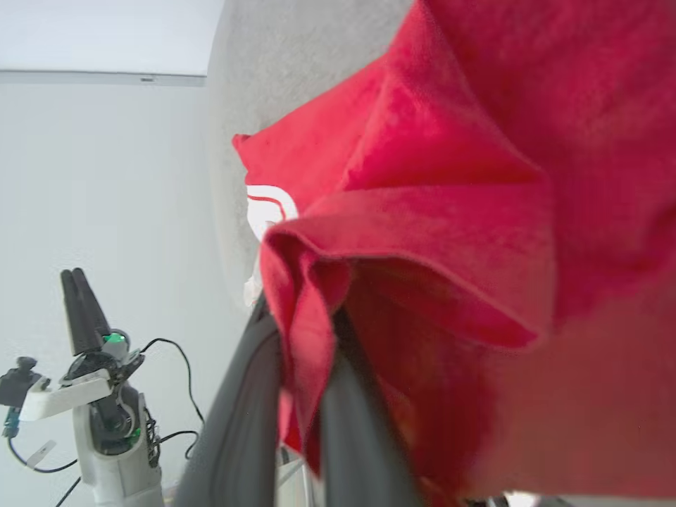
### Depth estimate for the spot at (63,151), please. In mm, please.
Roughly 815 mm from the viewpoint.

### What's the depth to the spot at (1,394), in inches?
The spot at (1,394) sits about 10.9 in away.

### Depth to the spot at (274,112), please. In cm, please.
Somewhere near 28.8 cm.

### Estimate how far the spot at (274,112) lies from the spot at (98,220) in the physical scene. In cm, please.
About 71.2 cm, straight-line.

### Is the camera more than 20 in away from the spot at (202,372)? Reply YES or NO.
YES

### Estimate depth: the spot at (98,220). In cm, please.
It's about 76.5 cm away.

